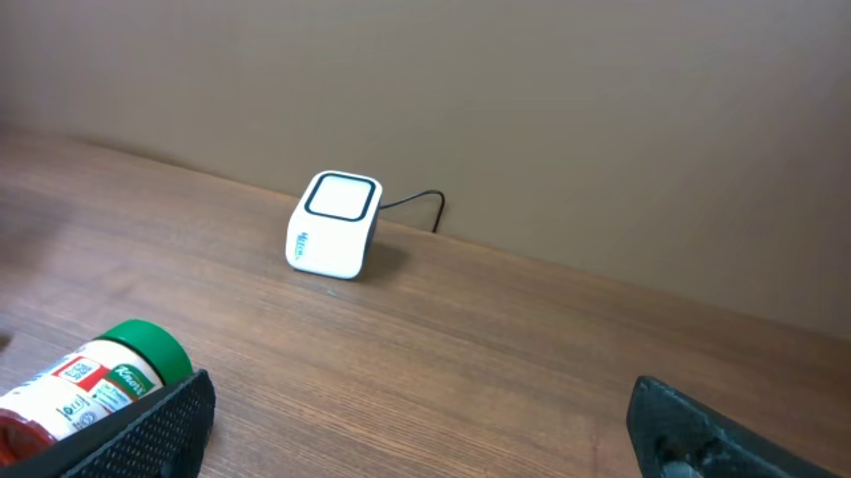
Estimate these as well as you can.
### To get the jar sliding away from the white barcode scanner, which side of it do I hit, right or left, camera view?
Right.

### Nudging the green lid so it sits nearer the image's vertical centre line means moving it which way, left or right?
Right.

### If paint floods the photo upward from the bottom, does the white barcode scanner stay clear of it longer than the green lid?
Yes.

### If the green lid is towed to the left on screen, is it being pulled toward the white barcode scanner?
No.

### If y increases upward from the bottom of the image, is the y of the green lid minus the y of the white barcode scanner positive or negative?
Negative.

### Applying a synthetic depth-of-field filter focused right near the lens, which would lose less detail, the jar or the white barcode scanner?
The jar.

